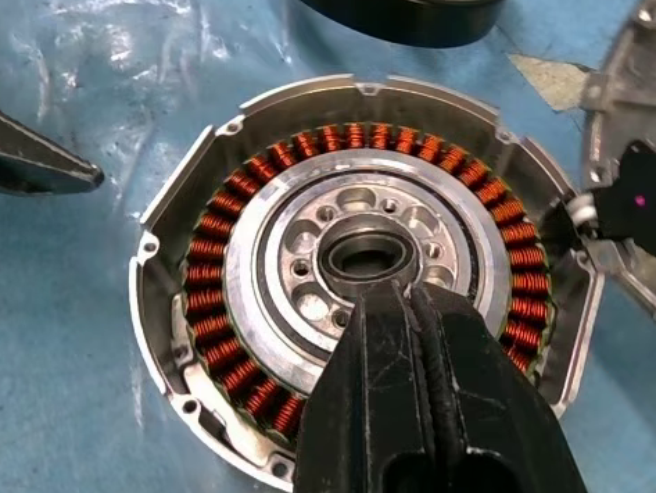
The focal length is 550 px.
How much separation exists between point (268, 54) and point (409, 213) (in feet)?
0.299

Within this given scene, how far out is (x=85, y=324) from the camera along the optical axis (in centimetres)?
13.6

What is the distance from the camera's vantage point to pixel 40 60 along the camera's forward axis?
179mm

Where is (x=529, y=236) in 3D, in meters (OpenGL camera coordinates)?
(0.043, 0.002, -0.116)

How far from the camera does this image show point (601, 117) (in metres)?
0.113

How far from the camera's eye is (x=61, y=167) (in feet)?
0.357

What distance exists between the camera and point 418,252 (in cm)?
11.6

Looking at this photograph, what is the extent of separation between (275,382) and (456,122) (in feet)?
0.239

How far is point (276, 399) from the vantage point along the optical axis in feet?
0.349

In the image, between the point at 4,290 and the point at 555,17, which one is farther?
the point at 555,17

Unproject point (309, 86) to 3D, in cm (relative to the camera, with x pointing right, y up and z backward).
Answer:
(-0.4, 3.7, -12.7)

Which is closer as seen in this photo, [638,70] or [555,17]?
[638,70]

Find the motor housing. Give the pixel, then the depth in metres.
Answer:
(200, 314), 0.112 metres

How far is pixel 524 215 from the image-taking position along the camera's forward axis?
120 mm

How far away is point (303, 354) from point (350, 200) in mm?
37

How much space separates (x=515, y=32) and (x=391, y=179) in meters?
0.101

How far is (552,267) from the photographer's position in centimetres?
11.6

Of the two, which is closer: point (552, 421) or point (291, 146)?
point (552, 421)
